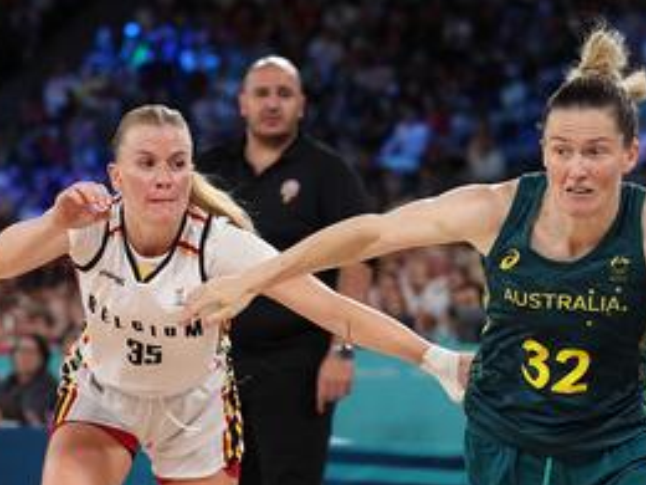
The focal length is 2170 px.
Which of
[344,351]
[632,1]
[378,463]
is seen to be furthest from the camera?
[632,1]

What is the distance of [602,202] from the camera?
528cm

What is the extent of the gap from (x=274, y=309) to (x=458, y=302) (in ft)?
18.6

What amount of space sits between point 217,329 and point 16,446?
18.1ft

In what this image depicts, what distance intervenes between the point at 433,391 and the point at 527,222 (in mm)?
6085

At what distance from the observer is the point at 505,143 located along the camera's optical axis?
21.1 m

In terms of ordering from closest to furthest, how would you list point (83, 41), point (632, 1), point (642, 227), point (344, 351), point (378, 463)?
point (642, 227) → point (344, 351) → point (378, 463) → point (632, 1) → point (83, 41)

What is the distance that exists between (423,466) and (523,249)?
5622mm

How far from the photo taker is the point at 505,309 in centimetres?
545

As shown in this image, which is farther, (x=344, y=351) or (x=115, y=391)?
(x=344, y=351)

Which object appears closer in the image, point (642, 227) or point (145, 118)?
point (642, 227)

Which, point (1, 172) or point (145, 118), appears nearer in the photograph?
point (145, 118)

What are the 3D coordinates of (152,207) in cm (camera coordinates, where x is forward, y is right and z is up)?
(636, -50, 10)

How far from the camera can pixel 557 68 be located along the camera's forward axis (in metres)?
21.9

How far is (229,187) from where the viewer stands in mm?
8548

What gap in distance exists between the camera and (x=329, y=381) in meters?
8.28

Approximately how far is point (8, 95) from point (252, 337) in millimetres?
20138

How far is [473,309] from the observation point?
13611 millimetres

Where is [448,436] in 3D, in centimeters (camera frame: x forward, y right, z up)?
(1147, 66, -102)

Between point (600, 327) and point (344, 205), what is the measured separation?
10.5 ft

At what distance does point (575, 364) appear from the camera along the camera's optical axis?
17.7 ft

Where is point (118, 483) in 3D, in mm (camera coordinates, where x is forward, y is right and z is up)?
(6481, -615, -724)

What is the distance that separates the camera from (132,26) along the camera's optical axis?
2751cm
